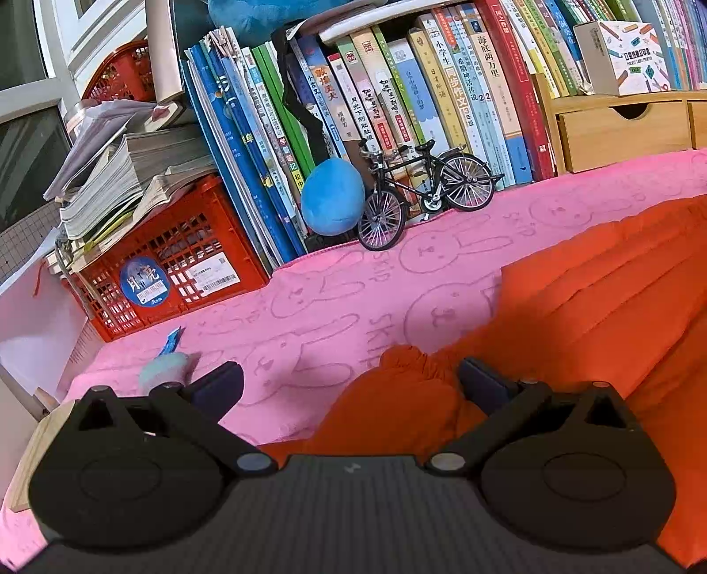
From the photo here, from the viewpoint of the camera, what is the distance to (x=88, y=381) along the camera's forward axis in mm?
342

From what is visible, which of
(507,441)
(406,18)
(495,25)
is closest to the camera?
(507,441)

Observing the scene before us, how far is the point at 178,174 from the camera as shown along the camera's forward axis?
0.27 metres

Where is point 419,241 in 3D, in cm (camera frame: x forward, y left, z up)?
(30.8, -6.3, 4.2)

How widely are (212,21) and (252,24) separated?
67mm

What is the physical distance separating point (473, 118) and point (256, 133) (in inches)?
9.16

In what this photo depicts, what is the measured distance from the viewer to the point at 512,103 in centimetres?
29.2

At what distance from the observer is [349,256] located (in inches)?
13.09

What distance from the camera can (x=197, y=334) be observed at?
0.32 meters

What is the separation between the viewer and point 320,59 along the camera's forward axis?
28.5 cm

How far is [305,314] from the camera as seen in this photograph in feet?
0.90

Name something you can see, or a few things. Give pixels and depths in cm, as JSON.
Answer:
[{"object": "pink rabbit-print towel", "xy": [336, 309], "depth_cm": 26.2}]

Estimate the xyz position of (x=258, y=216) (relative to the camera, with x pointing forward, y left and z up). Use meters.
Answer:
(0.341, 0.100, 0.075)

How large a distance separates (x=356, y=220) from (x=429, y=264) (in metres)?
0.09

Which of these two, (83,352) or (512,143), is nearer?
(512,143)

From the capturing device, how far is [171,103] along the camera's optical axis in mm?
276

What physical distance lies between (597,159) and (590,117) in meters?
0.05

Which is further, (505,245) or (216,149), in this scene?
(216,149)
